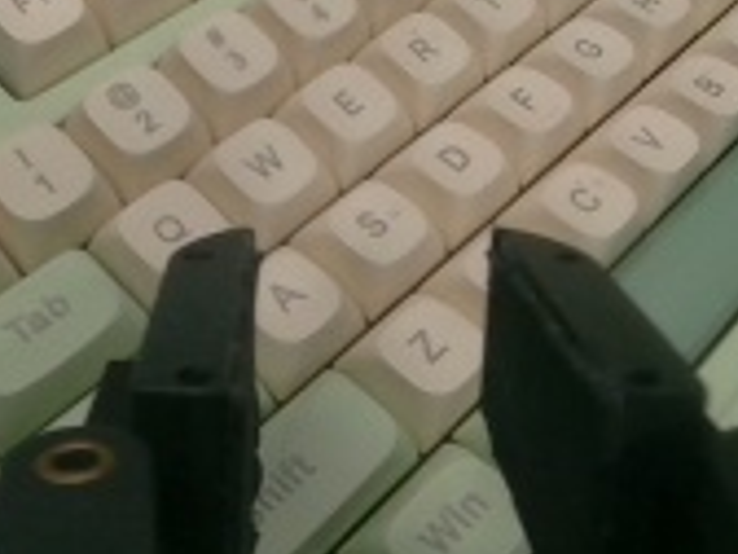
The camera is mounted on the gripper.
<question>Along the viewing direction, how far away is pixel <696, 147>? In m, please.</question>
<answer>The camera is 0.163 meters from pixel <696, 147>.</answer>
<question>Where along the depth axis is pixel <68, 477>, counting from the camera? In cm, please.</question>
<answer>It's 6.9 centimeters away.</answer>
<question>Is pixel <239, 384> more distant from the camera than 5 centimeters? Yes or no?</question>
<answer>yes</answer>
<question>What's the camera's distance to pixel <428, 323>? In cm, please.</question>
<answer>Depth: 13.7 centimeters.</answer>
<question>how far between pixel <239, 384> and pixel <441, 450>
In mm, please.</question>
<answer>Roughly 58 millimeters in a straight line.</answer>
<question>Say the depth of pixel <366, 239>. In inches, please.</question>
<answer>Looks like 5.6 inches.</answer>
